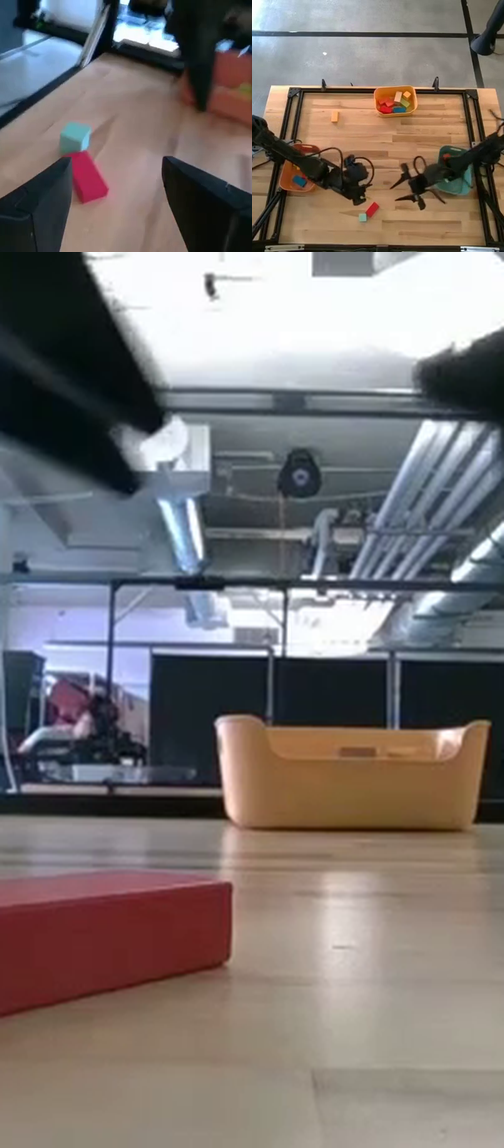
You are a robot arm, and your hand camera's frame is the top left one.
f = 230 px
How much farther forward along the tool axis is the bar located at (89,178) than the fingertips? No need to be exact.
12 centimetres
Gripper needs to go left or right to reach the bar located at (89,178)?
Left
